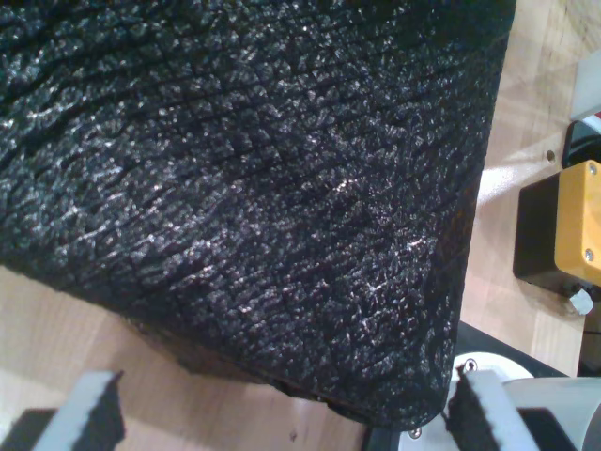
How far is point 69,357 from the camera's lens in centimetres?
26.8

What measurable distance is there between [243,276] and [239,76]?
0.263 ft

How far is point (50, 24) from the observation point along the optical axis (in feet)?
0.660

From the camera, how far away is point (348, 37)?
0.263 meters

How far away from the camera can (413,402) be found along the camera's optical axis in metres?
0.227

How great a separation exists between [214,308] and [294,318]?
0.030 meters

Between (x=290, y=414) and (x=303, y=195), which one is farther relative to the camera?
(x=290, y=414)

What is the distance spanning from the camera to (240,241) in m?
0.208

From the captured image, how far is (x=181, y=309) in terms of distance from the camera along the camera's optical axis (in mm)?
198

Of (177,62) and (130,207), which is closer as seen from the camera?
(130,207)

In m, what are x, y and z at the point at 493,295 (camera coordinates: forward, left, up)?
(0.373, -0.124, -0.042)

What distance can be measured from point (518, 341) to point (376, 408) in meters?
0.190

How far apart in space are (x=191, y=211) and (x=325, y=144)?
65 mm

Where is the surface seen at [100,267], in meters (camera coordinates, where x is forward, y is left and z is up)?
(0.190, 0.067, -0.012)

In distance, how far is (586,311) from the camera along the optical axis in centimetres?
38.1

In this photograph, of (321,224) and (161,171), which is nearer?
(161,171)

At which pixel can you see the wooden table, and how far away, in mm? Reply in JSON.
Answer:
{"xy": [55, 330], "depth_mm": 268}

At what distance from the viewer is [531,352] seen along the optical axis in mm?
375
